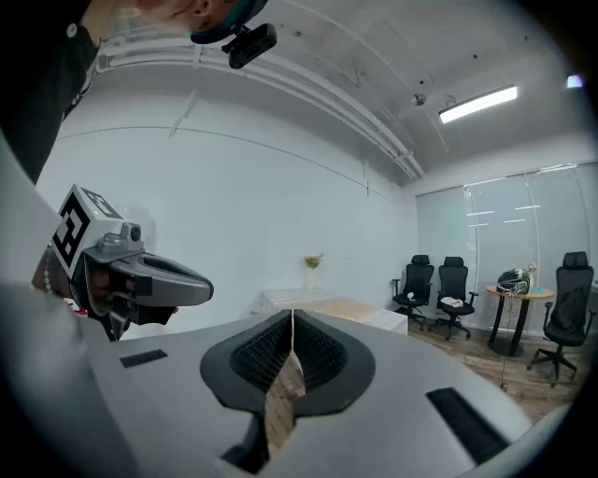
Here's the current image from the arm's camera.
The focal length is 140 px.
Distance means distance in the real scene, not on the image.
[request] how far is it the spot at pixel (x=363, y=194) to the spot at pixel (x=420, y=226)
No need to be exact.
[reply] 1.5 m
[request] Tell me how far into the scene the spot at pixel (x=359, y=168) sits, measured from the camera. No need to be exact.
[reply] 1.9 m
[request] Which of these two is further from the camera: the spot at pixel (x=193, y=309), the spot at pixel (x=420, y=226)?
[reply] the spot at pixel (x=420, y=226)
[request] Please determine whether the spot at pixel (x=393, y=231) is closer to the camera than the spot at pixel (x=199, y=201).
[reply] no
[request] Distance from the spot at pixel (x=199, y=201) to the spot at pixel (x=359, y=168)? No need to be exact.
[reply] 2.1 m
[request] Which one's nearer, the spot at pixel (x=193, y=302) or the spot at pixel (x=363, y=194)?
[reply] the spot at pixel (x=193, y=302)
